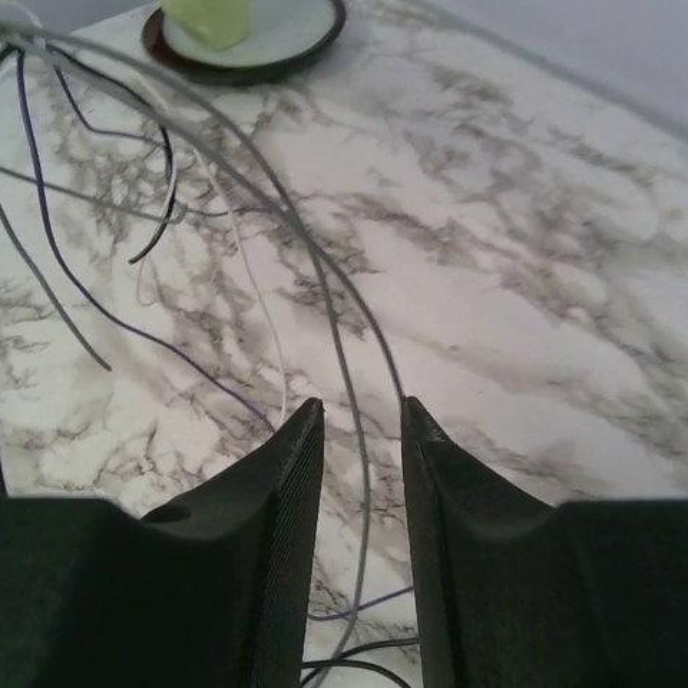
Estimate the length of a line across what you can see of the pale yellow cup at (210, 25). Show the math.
True size: about 6.8 cm
Edges: (178, 25), (250, 25)
Apparent size = 250 - 178 = 72 px
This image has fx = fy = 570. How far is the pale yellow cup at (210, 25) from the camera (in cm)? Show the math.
Depth = focal length * true size / apparent size = 570 * 6.8 / 72 = 53.8 cm
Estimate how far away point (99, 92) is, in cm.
54.3
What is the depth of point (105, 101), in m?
0.532
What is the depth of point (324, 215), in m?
0.421
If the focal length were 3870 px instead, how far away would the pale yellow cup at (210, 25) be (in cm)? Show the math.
Depth = focal length * true size / apparent size = 3870 * 6.8 / 72 = 365.5 cm
